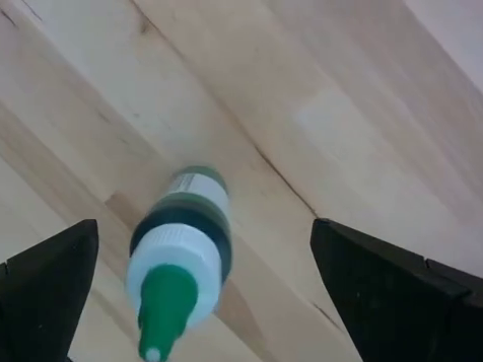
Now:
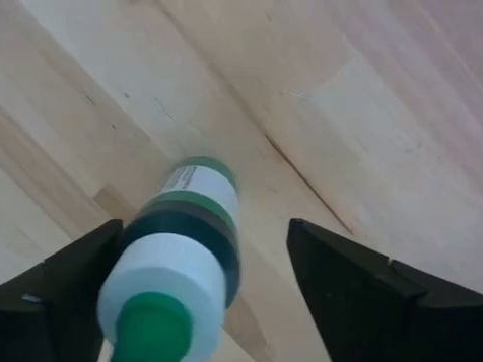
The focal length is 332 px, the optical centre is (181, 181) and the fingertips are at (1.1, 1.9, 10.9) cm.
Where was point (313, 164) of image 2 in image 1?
[295, 171]
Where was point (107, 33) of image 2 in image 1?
[119, 62]
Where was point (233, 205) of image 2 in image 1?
[226, 206]
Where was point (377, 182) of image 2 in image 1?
[351, 186]
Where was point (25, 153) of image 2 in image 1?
[45, 165]
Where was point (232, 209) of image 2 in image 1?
[225, 209]
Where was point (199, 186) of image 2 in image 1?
[197, 189]
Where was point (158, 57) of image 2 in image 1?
[163, 81]
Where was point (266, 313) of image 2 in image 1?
[258, 302]
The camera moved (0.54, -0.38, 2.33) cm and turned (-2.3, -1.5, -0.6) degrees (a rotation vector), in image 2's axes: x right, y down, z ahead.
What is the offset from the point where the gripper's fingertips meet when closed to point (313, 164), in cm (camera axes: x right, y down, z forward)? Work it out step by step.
Match in image 1: (295, 171)
Lens distortion: small
Corrected for the turn = (295, 171) rotated by (2.3, 1.5, 0.6) degrees = (305, 159)
Parallax in x = 305 - 313 = -8 px, too small to triangulate
Estimated depth ~ 14.6 cm
Right of the camera = (x - centre x) * depth / focal length = (313 - 181) * 14.6 / 332 = 5.8 cm
Down from the camera = (y - centre y) * depth / focal length = (164 - 181) * 14.6 / 332 = -0.7 cm
Offset = (right, down, depth) - fingertips = (5.8, -0.7, 14.6) - (1.1, 1.9, 10.9) = (4.7, -2.6, 3.7) cm
Is that point where the fingertips would close? no
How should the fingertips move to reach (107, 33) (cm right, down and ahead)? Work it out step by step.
Match in image 1: (119, 62)
Lens distortion: small
Corrected for the turn = (119, 62) rotated by (2.3, 1.5, 0.6) degrees = (128, 47)
Parallax in x = 128 - 107 = 21 px
Pixels from centre = 128 - 181 = -53 px
Depth = (focal length * move right - pixels from centre * move ahead) / parallax = (332 * 0.54 - (-53) * 2.33) / 21 = (179.28 - (-123.49)) / 21 = 302.77 / 21 = 14.4 cm
Right of the camera = (x - centre x) * depth / focal length = (107 - 181) * 14.4 / 332 = -3.2 cm
Down from the camera = (y - centre y) * depth / focal length = (33 - 181) * 14.4 / 332 = -6.4 cm
Offset = (right, down, depth) - fingertips = (-3.2, -6.4, 14.4) - (1.1, 1.9, 10.9) = (-4.3, -8.3, 3.5) cm
Is that point where the fingertips would close? no
